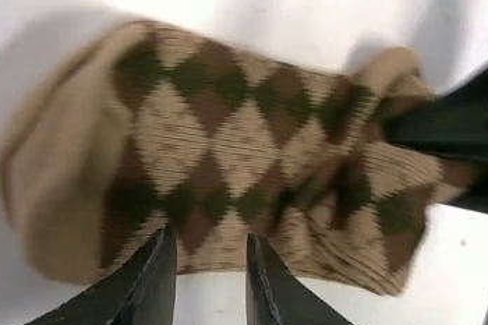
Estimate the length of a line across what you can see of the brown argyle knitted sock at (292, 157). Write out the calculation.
Physical size ≈ 14.6 cm
Opposite edges: (1, 148), (459, 163)
Size in the image = √((459 − 1)² + (163 − 148)²) = 458 px
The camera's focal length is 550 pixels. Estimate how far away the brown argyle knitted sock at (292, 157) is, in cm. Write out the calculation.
Depth = focal length × physical size ÷ size in the image = 550 × 14.6 ÷ 458 = 17.5 cm
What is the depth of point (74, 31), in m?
0.156
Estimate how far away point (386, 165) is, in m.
0.184
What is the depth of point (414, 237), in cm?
17.9
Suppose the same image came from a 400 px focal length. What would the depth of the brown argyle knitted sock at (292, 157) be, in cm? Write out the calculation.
Depth = focal length × physical size ÷ size in the image = 400 × 14.6 ÷ 458 = 12.8 cm
